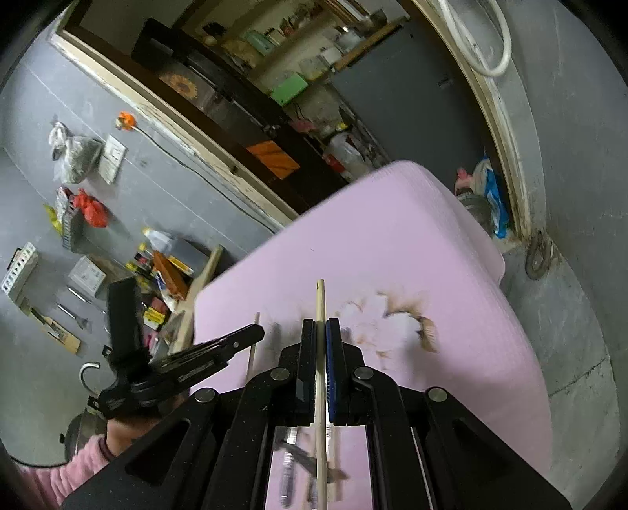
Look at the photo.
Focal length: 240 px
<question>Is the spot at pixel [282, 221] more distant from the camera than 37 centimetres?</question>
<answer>Yes.</answer>
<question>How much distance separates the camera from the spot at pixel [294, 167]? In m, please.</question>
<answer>1.375 metres.</answer>
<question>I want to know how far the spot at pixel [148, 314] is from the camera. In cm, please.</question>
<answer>75.6 centimetres.</answer>
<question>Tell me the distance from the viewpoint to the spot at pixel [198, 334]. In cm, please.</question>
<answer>43.0 centimetres.</answer>
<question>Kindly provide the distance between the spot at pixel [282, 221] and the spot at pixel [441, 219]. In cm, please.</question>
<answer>57.4 centimetres.</answer>
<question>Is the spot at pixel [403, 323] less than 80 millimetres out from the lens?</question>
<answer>No.</answer>
